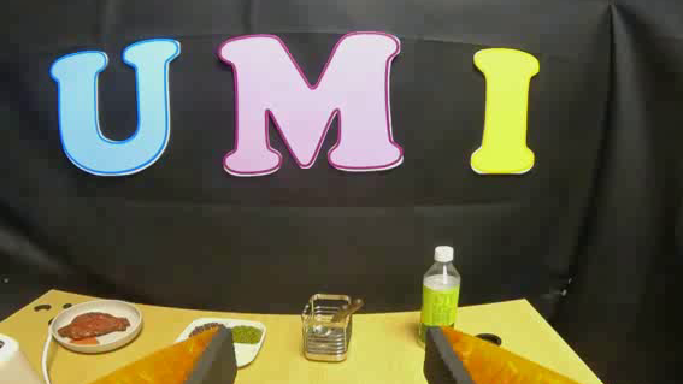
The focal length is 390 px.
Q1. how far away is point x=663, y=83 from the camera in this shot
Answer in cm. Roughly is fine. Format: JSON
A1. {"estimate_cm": 67}

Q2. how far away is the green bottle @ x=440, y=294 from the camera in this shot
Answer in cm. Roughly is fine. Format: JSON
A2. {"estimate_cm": 61}

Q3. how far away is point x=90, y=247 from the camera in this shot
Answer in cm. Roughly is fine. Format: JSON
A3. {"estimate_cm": 83}

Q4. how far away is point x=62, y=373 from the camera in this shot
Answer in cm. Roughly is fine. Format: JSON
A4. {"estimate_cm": 49}

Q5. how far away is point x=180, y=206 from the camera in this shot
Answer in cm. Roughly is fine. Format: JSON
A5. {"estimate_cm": 81}

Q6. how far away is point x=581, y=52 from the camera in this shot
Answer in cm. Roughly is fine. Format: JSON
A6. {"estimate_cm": 78}

